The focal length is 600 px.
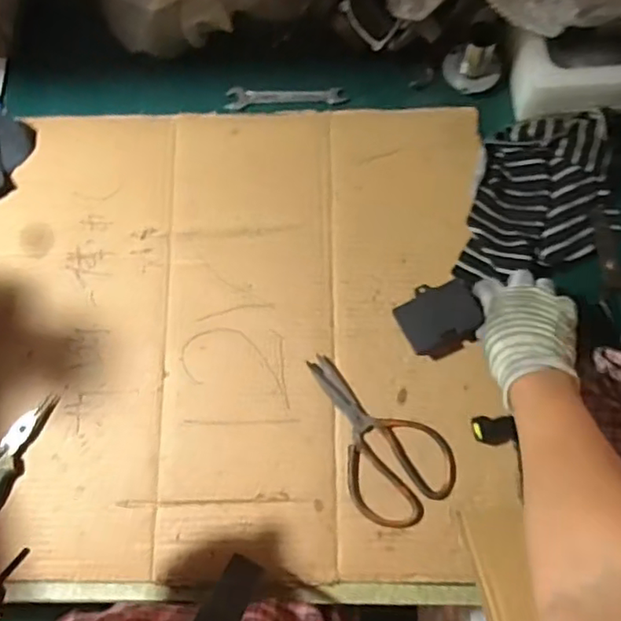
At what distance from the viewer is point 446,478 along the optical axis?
0.606 m

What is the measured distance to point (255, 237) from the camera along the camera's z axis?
0.682 meters

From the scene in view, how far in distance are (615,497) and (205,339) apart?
0.437m

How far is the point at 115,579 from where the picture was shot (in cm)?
61.1

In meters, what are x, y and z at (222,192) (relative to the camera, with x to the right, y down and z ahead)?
(-0.103, -0.138, 0.695)

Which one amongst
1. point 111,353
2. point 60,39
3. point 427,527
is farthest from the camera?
point 60,39

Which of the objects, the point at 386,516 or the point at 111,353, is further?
the point at 111,353

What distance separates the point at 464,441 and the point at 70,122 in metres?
0.586

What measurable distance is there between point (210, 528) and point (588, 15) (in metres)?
0.639

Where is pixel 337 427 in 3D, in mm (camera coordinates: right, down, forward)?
(28, 122, 626)

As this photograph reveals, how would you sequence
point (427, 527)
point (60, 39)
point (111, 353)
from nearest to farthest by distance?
point (427, 527) < point (111, 353) < point (60, 39)

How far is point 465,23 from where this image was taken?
0.688 metres

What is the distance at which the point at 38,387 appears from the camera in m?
0.663

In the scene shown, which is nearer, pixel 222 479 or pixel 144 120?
pixel 222 479

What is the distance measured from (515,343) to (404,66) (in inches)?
15.12

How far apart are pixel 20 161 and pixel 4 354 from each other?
0.765 ft

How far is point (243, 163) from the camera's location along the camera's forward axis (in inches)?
27.67

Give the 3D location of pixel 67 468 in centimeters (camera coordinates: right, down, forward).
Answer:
(-25.7, 16.7, 63.5)

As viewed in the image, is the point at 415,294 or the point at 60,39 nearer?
the point at 415,294

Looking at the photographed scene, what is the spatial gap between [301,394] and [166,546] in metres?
0.204

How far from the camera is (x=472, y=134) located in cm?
68.9

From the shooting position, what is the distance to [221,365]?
653 mm

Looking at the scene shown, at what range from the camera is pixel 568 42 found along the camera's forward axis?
2.234ft
